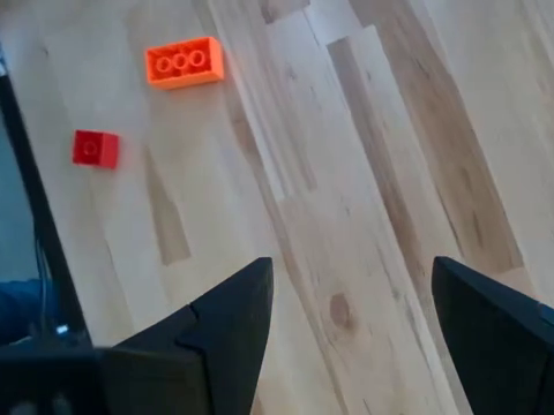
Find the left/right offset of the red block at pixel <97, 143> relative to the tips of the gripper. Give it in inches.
From here, 8.6 in left.
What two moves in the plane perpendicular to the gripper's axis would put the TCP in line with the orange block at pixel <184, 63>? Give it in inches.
It's 5.3 in left and 2.3 in up.
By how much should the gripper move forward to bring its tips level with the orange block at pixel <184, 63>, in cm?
About 26.4 cm.
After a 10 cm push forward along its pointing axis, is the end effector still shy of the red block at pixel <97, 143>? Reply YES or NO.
YES
